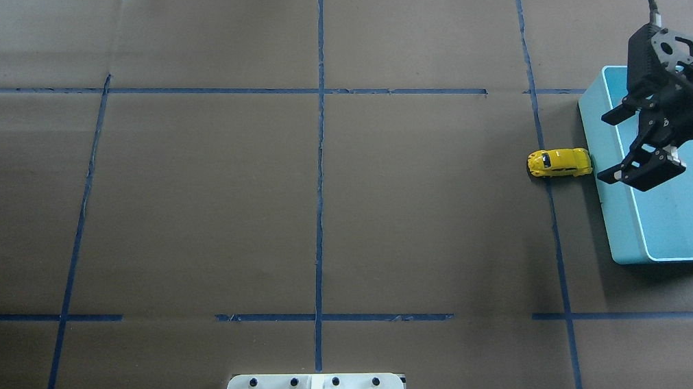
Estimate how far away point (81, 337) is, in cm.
73.9
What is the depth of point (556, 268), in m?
0.788
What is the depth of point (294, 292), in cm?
76.8
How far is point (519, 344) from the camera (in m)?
0.743
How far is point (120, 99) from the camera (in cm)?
88.9
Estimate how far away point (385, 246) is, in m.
0.796
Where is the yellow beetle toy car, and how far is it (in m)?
(549, 162), 0.811 m
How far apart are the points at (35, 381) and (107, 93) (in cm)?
48.4
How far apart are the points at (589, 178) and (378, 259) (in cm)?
39.7
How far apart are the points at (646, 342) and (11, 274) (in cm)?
101.2
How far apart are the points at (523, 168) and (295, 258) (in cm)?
42.8
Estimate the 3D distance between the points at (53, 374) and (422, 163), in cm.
67.3
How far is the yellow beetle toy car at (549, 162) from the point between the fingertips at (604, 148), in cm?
18.1
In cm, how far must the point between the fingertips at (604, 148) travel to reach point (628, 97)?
7.1
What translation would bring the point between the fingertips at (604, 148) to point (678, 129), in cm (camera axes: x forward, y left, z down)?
-12.0, -1.0, -2.1
